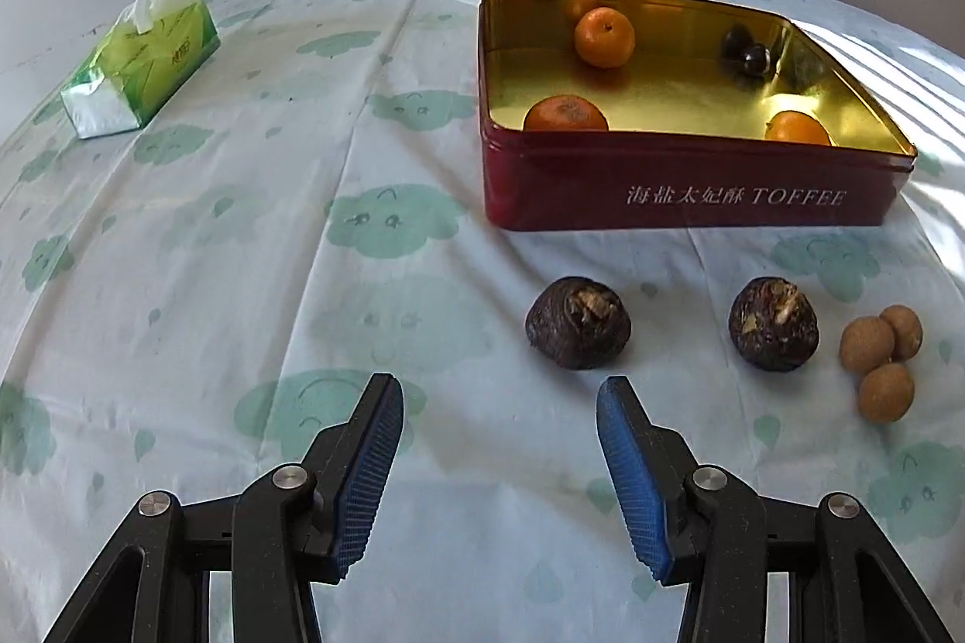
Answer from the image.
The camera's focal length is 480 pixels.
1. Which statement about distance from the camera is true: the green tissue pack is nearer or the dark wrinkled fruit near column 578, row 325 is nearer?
the dark wrinkled fruit is nearer
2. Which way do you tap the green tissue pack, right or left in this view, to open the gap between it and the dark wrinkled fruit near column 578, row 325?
left
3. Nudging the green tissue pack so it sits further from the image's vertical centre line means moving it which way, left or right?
left
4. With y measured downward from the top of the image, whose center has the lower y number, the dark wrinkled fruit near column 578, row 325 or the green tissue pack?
the green tissue pack
